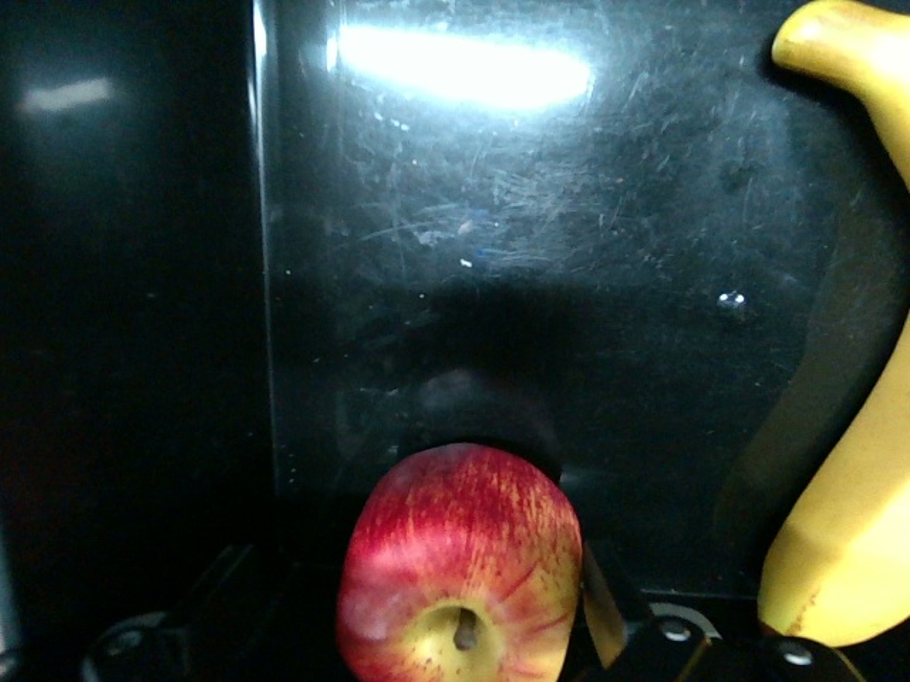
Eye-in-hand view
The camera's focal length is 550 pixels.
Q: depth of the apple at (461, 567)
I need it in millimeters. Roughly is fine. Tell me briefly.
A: About 133mm from the camera.
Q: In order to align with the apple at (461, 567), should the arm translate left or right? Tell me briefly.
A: The apple at (461, 567)? right.
